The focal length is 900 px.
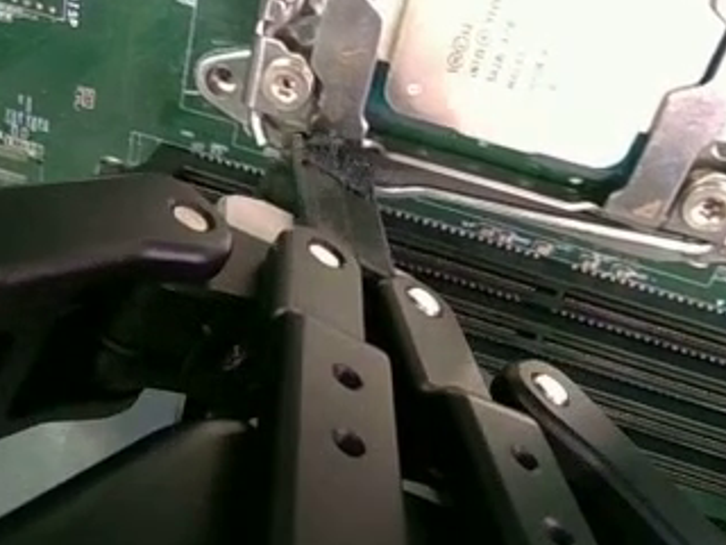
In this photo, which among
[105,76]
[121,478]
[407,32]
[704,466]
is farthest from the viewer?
[704,466]

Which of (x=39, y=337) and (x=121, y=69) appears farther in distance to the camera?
(x=121, y=69)

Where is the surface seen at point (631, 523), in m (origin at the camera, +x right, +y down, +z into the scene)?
(0.030, 0.028, 0.107)

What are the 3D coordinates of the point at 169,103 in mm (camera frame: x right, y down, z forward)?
(-35, -31, 159)

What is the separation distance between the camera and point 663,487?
0.377ft

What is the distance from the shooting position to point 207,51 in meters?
0.15

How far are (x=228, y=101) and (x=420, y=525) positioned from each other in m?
0.09

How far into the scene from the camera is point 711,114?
0.455ft

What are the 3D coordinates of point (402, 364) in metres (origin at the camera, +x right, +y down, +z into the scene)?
(0.005, 0.012, 0.116)

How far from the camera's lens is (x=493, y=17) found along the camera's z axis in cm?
13.4

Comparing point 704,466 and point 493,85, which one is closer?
point 493,85

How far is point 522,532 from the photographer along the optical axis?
0.09 meters

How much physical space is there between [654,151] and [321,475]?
0.09 meters

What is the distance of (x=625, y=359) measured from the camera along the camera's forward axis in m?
0.17

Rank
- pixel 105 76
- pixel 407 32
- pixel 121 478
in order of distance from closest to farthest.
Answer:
1. pixel 121 478
2. pixel 407 32
3. pixel 105 76

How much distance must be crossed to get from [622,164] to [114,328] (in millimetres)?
84

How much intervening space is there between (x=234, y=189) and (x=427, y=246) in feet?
0.12

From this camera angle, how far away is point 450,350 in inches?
4.82

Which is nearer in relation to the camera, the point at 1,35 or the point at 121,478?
the point at 121,478

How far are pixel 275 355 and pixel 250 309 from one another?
0.68 inches

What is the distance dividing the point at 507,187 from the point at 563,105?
0.055 feet

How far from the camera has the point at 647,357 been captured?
168 mm

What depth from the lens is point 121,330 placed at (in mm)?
109
